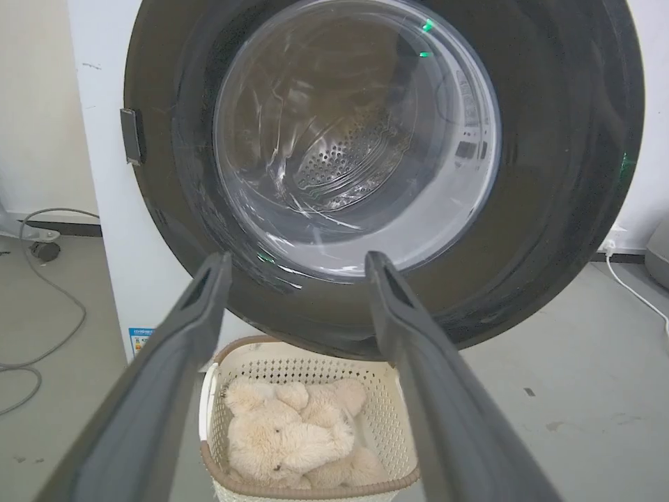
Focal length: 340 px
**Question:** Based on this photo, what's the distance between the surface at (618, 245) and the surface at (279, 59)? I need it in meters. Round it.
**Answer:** They're about 1.46m apart.

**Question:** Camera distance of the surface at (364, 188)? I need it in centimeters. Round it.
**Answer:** 52cm from the camera.

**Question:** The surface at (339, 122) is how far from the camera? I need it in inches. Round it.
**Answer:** Estimated at 18in.

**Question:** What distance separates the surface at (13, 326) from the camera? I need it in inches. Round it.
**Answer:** Looks like 26in.

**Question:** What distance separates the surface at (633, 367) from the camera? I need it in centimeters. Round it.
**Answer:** It's 89cm away.

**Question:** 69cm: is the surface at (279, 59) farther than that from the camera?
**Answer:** No.

